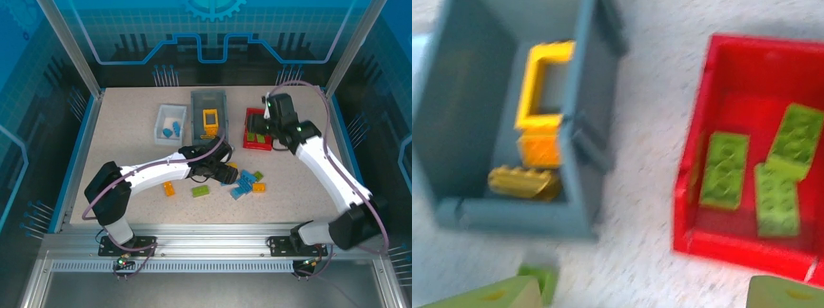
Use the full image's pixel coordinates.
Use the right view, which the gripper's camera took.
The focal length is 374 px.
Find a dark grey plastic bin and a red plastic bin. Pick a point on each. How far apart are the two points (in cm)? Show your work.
Dark grey plastic bin: pixel (475, 48), depth: about 37.5 cm
Red plastic bin: pixel (779, 45), depth: about 29.4 cm
Gap across the image: about 27.8 cm
Depth gap = 37.5 - 29.4 = 8.1 cm
Distance = sqrt(gap across the image^2 + depth gap^2) = sqrt(27.8^2 + 8.1^2) = 29.0 cm
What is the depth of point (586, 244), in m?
0.35
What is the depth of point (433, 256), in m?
0.39
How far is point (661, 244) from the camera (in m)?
0.34
